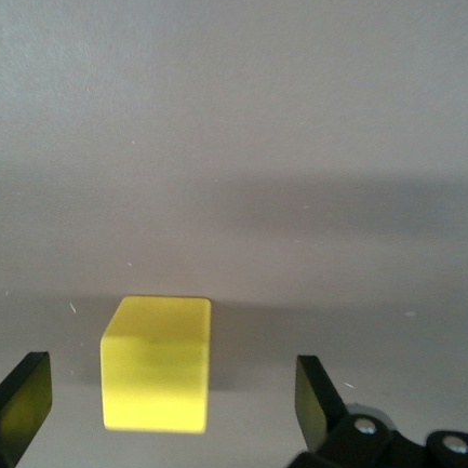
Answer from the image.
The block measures 2.0 in across.
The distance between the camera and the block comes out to 7.6 in.
